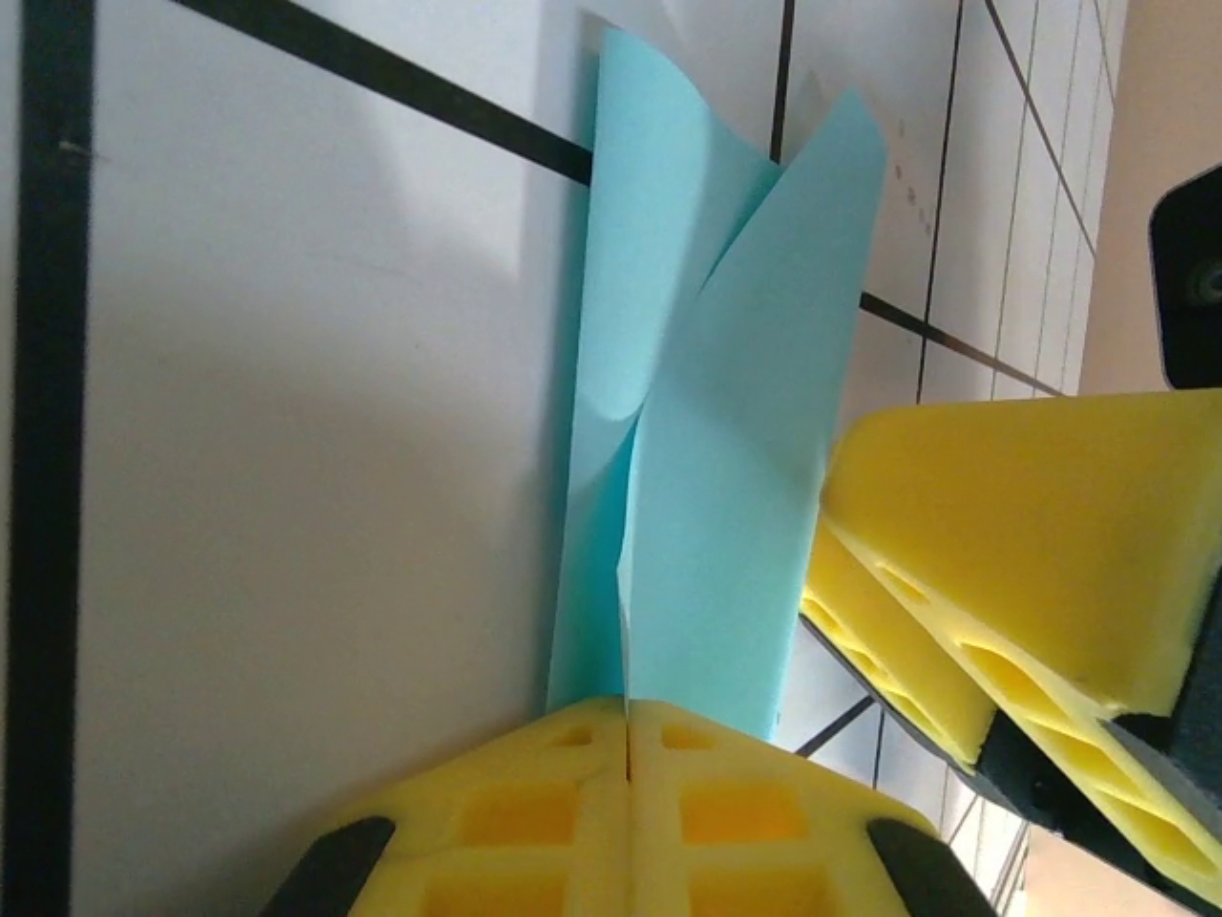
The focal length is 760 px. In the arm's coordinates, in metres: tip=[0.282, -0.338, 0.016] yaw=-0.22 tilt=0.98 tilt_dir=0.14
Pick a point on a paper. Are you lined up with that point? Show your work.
Paper: at (722, 256)
Spot straight below the gripper: (572, 721)
Offset right in the picture ≈ 0.024 m
Offset up in the picture ≈ 0.060 m
Picture right, in the arm's axes = (cos(yaw), sin(yaw)) = (cos(-0.22), sin(-0.22)) = (0.976, -0.218)
Picture up, in the arm's axes = (-sin(yaw), cos(yaw)) = (0.218, 0.976)
Move = offset right · picture right + offset up · picture up = 0.024 · (0.976, -0.218) + 0.060 · (0.218, 0.976) = (0.037, 0.053) m
Goal = tip + move = (0.282, -0.338) + (0.037, 0.053) = (0.319, -0.285) m
Distance to move = √(0.037² + 0.053²) = 0.065 m
Lined up (within 0.02 m)? 0.065 ≥ 0.02, so no
